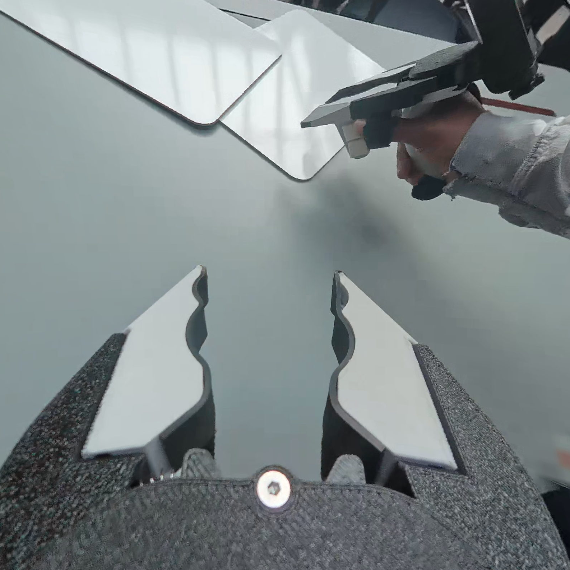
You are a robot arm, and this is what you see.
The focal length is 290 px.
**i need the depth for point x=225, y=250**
The depth is 0.297 meters.

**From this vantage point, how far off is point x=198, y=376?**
Estimated at 0.076 meters.

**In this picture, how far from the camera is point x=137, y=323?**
Its depth is about 0.094 meters.

